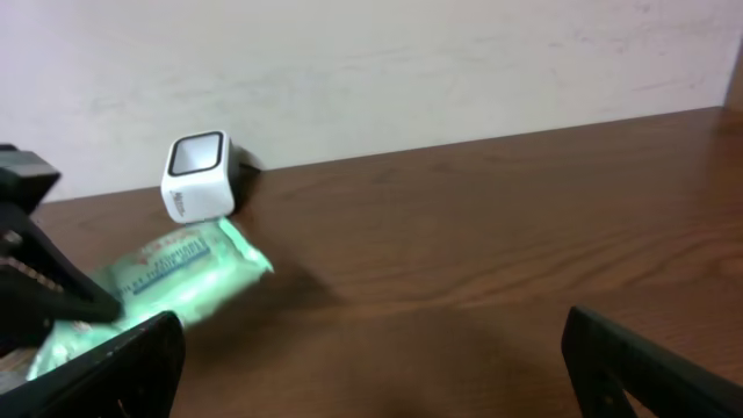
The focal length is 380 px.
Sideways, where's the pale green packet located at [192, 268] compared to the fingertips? left: 10.5 cm
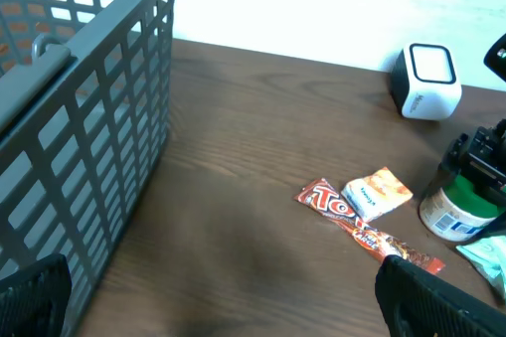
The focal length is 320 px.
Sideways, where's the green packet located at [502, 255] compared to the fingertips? right: 32.3 cm
